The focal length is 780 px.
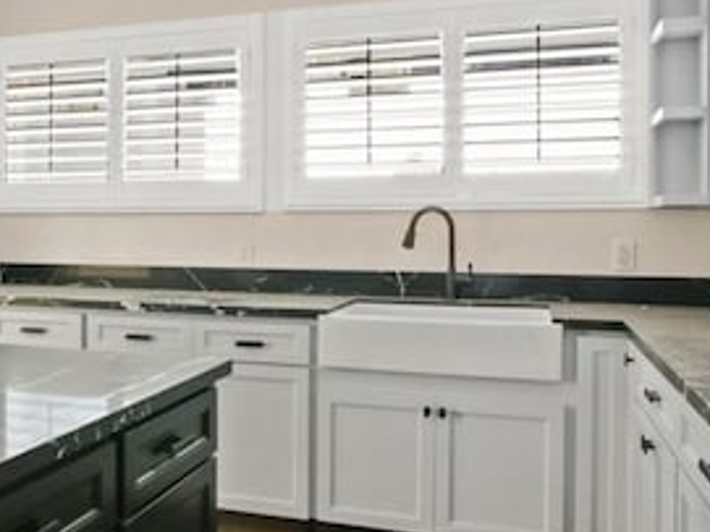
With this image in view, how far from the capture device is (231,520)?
10.9 feet

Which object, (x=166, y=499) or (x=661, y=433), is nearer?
(x=166, y=499)

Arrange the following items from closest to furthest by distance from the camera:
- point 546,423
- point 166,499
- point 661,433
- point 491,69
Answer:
point 166,499 → point 661,433 → point 546,423 → point 491,69

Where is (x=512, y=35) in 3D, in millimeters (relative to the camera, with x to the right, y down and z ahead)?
(663, -1003, 3418)

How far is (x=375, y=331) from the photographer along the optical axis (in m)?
2.94

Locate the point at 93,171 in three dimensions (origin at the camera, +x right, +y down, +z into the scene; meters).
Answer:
(-1.39, -0.50, 3.95)

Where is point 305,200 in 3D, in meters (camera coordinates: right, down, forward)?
(-0.25, -0.31, 3.64)

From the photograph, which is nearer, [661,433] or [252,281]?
[661,433]

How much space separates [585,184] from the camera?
11.1ft

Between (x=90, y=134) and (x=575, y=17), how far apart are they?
7.90 ft

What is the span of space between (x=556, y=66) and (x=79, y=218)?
2461 mm

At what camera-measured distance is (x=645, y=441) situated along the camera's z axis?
7.82 ft

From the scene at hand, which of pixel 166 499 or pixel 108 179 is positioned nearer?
pixel 166 499

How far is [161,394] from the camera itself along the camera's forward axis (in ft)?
4.91

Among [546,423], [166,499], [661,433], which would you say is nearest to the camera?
[166,499]

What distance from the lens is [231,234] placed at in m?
3.78

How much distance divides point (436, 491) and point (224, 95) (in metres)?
2.06

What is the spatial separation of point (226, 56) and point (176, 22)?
0.33 meters

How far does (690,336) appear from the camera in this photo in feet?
7.86

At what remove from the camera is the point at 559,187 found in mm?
3399

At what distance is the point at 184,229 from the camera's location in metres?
3.84

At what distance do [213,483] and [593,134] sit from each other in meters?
2.25

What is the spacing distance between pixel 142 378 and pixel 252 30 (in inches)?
97.7
